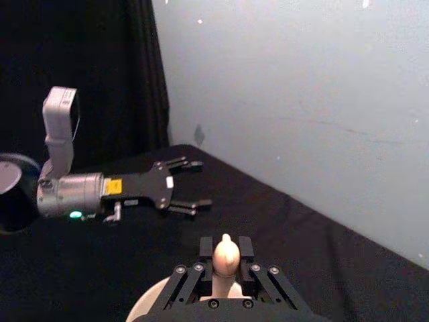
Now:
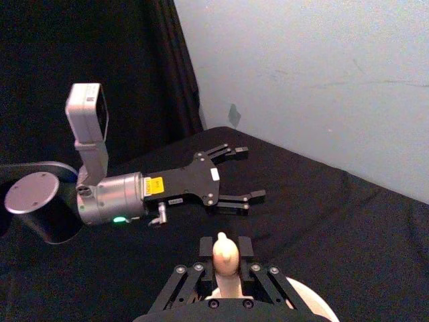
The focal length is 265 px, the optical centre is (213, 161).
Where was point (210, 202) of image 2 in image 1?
[162, 206]
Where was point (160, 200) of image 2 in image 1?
[117, 200]
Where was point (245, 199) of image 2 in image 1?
[193, 206]
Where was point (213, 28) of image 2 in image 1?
[188, 55]
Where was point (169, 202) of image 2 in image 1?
[125, 202]
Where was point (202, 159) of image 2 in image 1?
[160, 168]
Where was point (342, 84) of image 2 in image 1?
[290, 119]
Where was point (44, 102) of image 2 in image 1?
[12, 98]
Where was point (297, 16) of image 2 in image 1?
[259, 58]
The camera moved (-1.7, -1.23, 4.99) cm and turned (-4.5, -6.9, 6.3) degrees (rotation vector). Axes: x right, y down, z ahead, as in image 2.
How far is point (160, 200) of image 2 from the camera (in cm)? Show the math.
Same point in image 1: (117, 200)
Lens distortion: small
Without the rotation = (117, 200) rotated by (4.5, 6.9, -6.3) degrees = (156, 186)
Parallax in y = 186 - 200 = -14 px
Pixels from centre = 186 - 161 = 25 px
Depth = (focal length * move down - pixels from centre * move ahead) / parallax = (265 * (-1.23) - 25 * 4.99) / (-14) = (-325.95 - 124.75) / (-14) = -450.7 / (-14) = 32.2 cm
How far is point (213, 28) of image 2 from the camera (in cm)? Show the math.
Same point in image 1: (188, 55)
Lens distortion: small
Without the rotation = (188, 55) rotated by (4.5, 6.9, -6.3) degrees = (207, 33)
Parallax in x = 207 - 213 = -6 px, too small to triangulate
Estimated depth ≈ 70.6 cm
